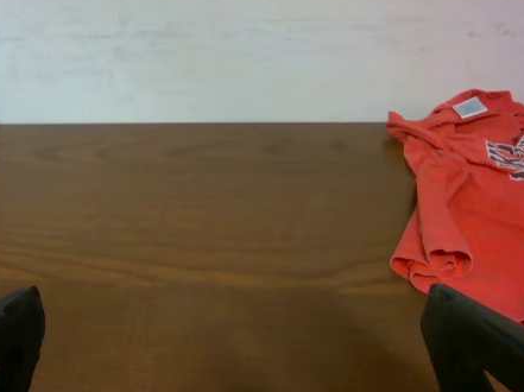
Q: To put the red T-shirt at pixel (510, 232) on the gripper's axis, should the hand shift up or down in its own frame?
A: down
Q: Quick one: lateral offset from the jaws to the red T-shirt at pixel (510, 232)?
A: right by 25.8cm
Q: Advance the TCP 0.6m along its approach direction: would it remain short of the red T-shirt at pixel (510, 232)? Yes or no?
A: no
